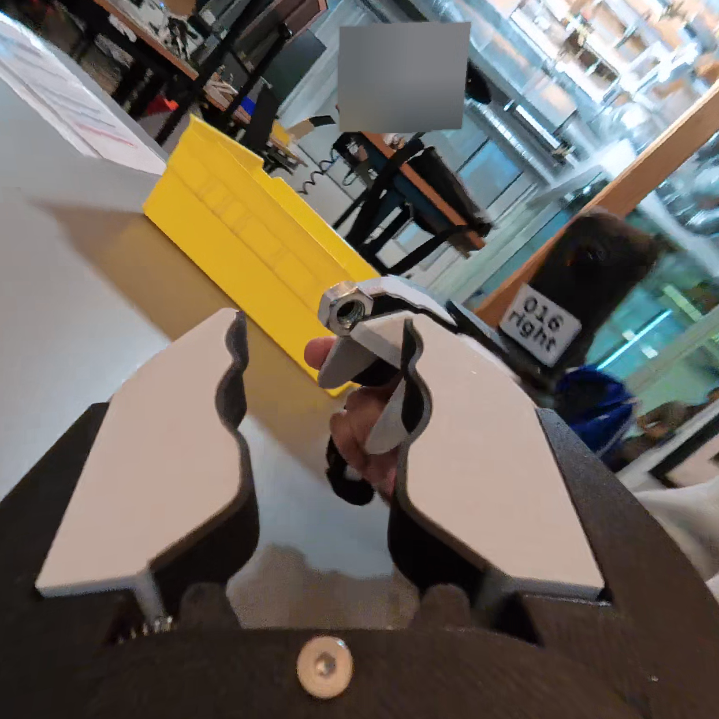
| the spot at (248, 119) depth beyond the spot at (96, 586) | 3295 millimeters |
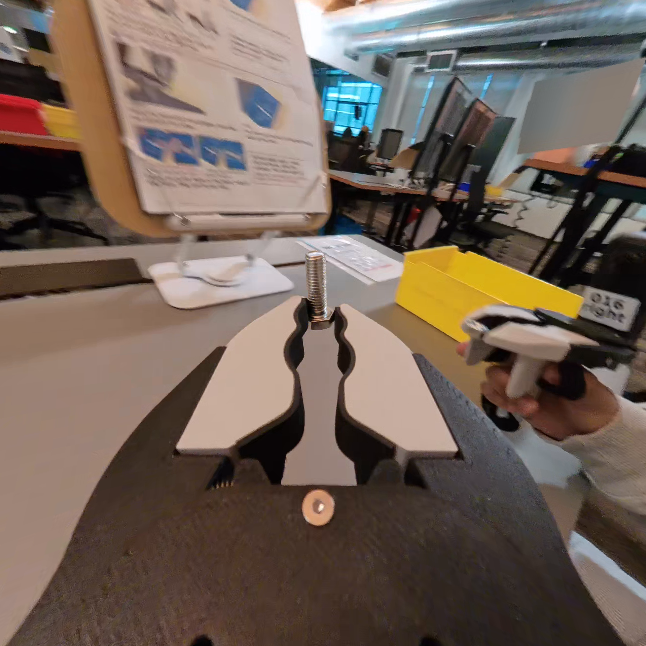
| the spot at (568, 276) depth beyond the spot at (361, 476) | 1902 millimeters |
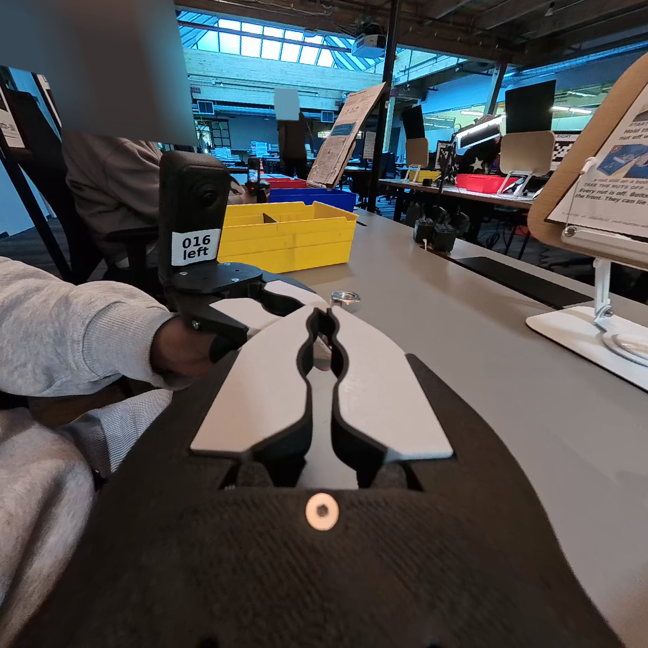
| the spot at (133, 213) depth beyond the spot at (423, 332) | 505 millimeters |
